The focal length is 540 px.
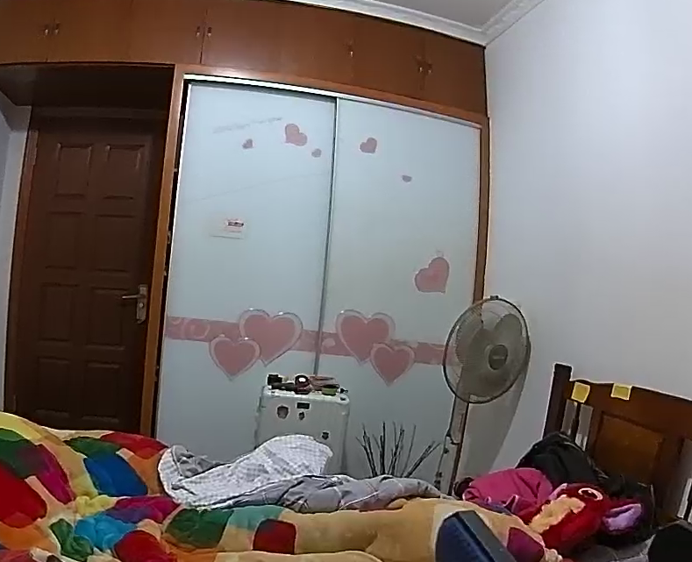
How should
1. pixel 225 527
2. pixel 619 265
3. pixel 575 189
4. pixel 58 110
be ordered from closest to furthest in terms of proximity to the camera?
pixel 225 527 < pixel 619 265 < pixel 575 189 < pixel 58 110

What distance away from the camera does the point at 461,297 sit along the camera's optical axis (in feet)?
8.649

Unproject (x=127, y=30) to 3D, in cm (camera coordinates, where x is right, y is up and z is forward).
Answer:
(-95.7, 124.8, 224.8)

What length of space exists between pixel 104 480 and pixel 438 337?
1.827m

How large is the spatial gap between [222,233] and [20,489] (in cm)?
168.2

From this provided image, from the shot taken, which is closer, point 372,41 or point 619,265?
point 619,265

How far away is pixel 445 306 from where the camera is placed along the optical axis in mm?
2612

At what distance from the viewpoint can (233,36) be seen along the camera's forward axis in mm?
2376

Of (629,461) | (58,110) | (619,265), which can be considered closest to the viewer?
(629,461)

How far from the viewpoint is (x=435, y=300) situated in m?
2.601

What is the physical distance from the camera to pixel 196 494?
3.695 feet

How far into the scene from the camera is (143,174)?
9.412 ft

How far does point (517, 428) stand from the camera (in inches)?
85.33

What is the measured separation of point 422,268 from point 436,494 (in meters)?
1.547

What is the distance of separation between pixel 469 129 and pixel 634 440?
1774 mm

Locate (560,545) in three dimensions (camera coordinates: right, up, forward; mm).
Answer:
(536, -576, 1085)

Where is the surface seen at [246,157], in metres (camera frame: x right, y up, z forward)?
(-0.434, 0.574, 2.416)

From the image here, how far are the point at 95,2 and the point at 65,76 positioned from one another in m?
0.423

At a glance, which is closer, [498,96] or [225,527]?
[225,527]

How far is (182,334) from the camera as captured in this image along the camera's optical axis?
2.315 metres

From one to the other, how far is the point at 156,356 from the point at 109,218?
1024 mm

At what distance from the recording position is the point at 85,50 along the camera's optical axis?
219.5 centimetres
